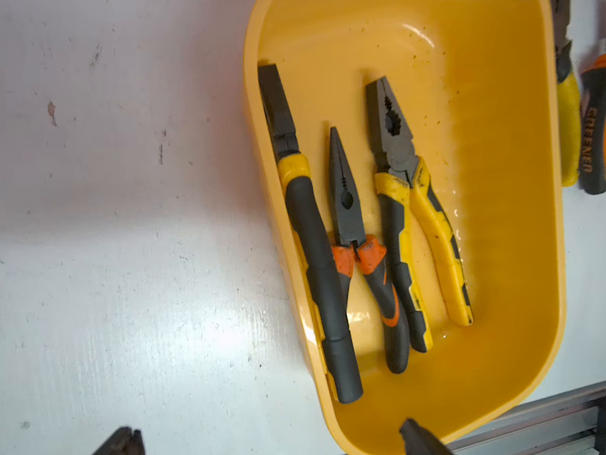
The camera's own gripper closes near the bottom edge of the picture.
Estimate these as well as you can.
[request] Which of these is nearer to the robot's fingertips: the shallow yellow plastic storage box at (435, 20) or the yellow-and-black-handled steel combination pliers at (404, 190)? Reply in plain English.
[reply] The closer one is the yellow-and-black-handled steel combination pliers.
